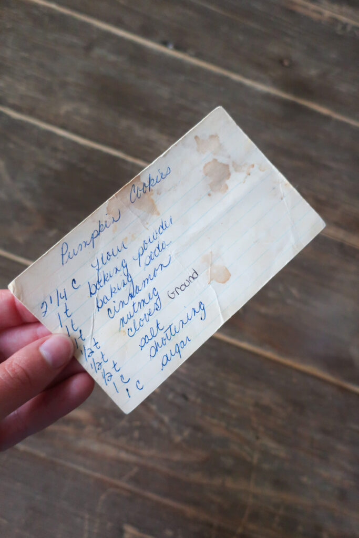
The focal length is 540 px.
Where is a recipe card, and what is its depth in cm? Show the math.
Location: (167, 258)
Opposite edges: (75, 343), (271, 165)
Apparent size = √((271 − 75)² + (343 − 165)²) = 265 px
True size ≈ 12.2 cm
Distance from the camera = focal length × true size ÷ apparent size = 540 × 12.2 ÷ 265 = 24.9 cm
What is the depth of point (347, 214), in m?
0.364
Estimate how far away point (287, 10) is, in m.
0.366
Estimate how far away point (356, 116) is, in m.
0.370
